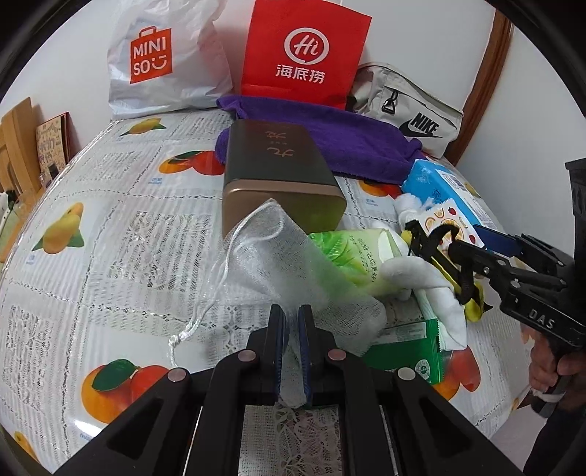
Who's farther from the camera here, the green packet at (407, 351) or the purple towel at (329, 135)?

purple towel

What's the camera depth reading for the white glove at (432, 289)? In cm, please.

14

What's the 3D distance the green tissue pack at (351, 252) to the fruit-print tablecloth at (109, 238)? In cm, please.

20

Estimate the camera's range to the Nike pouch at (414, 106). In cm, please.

38

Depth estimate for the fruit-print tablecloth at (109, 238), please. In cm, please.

15

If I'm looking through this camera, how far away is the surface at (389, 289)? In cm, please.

14

